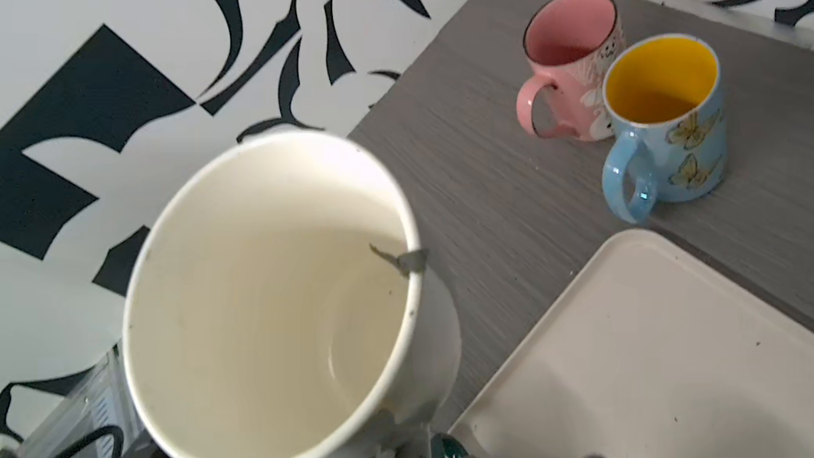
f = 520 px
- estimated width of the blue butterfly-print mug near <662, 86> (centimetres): 8.4
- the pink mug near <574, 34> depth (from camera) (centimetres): 51.2
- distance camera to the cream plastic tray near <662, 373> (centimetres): 40.8
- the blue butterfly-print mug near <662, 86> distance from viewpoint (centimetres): 44.4
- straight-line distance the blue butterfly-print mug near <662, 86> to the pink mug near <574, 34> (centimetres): 10.6
